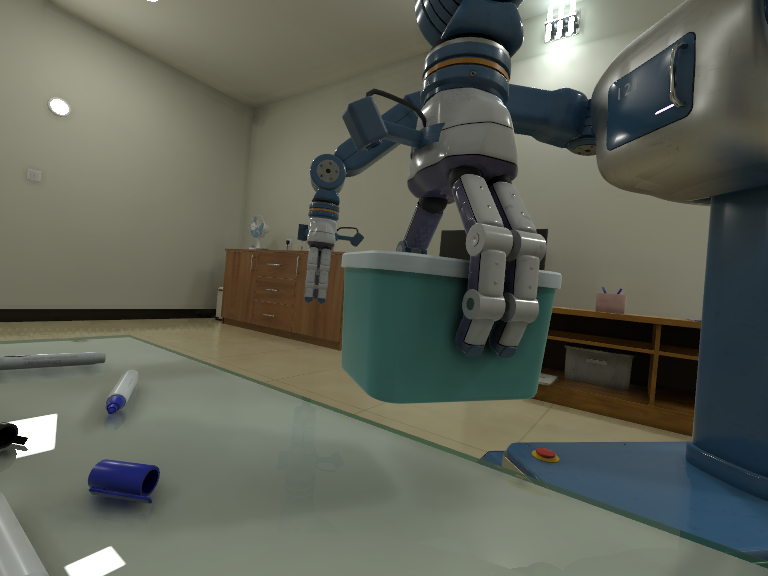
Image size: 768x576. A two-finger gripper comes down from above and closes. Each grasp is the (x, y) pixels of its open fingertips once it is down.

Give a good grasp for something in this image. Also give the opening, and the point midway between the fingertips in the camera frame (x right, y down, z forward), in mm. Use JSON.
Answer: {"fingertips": [[72, 491], [168, 506]], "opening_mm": 59, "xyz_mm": [-151, 120, 210]}

